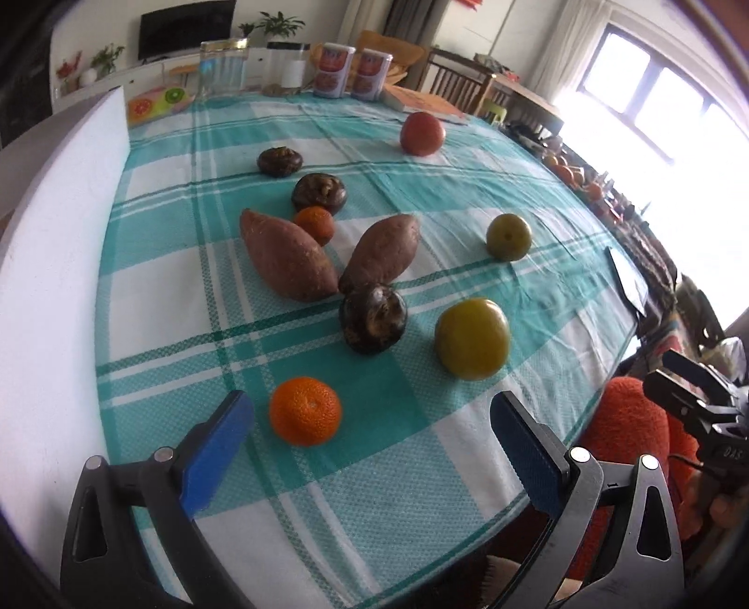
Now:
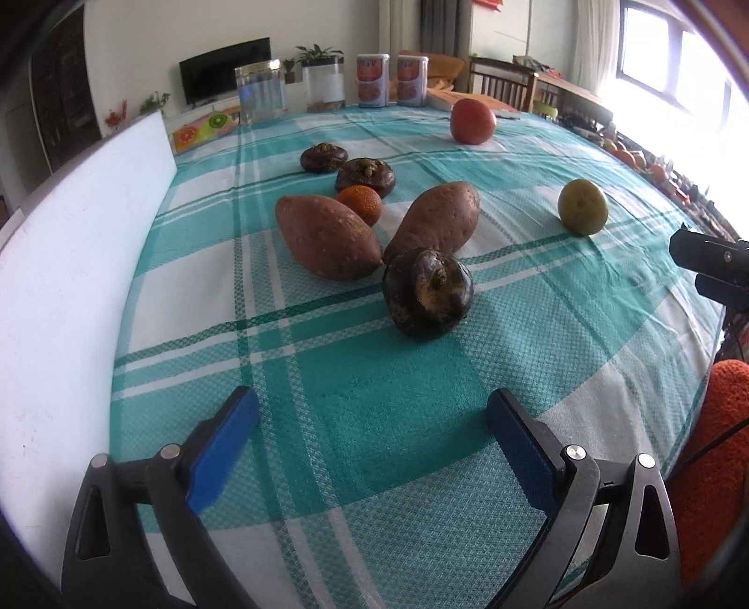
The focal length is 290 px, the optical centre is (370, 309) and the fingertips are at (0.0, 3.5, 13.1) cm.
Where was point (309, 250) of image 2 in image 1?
[278, 276]
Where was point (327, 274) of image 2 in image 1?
[292, 296]
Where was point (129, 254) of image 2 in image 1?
[93, 251]
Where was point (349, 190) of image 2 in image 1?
[308, 212]
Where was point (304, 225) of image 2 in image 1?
[273, 253]
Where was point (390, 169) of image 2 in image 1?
[343, 187]
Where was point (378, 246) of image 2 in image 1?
[335, 275]
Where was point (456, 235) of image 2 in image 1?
[397, 269]
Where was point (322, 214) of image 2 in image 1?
[291, 246]
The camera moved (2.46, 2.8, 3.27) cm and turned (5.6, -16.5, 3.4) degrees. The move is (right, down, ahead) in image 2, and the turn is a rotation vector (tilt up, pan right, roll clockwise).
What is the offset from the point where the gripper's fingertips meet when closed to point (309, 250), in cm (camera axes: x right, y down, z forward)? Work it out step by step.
Same point in image 1: (278, 276)
Lens distortion: small
Corrected for the turn = (278, 276) rotated by (-5.6, 16.5, -3.4) degrees = (364, 308)
Shift in y = 308 - 250 = 58 px
Pixels from centre = 308 - 309 = -1 px
Depth = (focal length * move down - pixels from centre * move ahead) / shift = (290 * 2.8 - (-1) * 3.27) / 58 = (812 - (-3.27)) / 58 = 815.27 / 58 = 14.1 cm
Right of the camera: about -3.1 cm
Down from the camera: about -3.0 cm
From the fingertips = (right, down, depth) - fingertips = (-3.1, -3.0, 14.1) - (0.0, 3.5, 13.1) = (-3.1, -6.5, 1.0) cm
Would the fingertips close on that exact spot? no
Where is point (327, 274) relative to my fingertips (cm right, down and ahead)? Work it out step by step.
Same point in image 1: (292, 296)
Lens distortion: small
Corrected for the turn = (292, 296) rotated by (-5.6, 16.5, -3.4) degrees = (378, 327)
Shift in y = 327 - 274 = 53 px
Pixels from centre = 327 - 309 = 18 px
Depth = (focal length * move down - pixels from centre * move ahead) / shift = (290 * 2.8 - 18 * 3.27) / 53 = (812 - 58.86) / 53 = 753.14 / 53 = 14.2 cm
Right of the camera = (x - centre x) * depth / focal length = (327 - 370) * 14.2 / 290 = -2.1 cm
Down from the camera = (y - centre y) * depth / focal length = (274 - 309) * 14.2 / 290 = -1.7 cm
From the fingertips = (right, down, depth) - fingertips = (-2.1, -1.7, 14.2) - (0.0, 3.5, 13.1) = (-2.1, -5.2, 1.1) cm
Would the fingertips close on that exact spot? no
